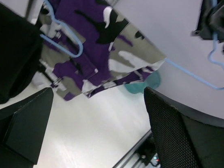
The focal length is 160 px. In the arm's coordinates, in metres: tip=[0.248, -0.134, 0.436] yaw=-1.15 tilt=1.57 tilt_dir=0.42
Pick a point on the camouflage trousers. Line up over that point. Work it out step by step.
Camouflage trousers: pixel (97, 41)
Spot straight below the gripper: (21, 162)
Error right in the picture ≈ 0.043 m
Error up in the picture ≈ 0.174 m
Picture right, in the arm's axes = (cos(yaw), sin(yaw)) = (cos(-1.15), sin(-1.15)) = (0.408, -0.913)
Picture up, in the arm's axes = (-sin(yaw), cos(yaw)) = (0.913, 0.408)
Move = error right × picture right + error up × picture up = 0.043 × (0.408, -0.913) + 0.174 × (0.913, 0.408) = (0.176, 0.032) m
Goal = tip + move = (0.248, -0.134) + (0.176, 0.032) = (0.424, -0.102) m
Distance to move = √(0.176² + 0.032²) = 0.179 m
Lined up to begin with (within 0.02 m)? 0.179 ≥ 0.02, so no
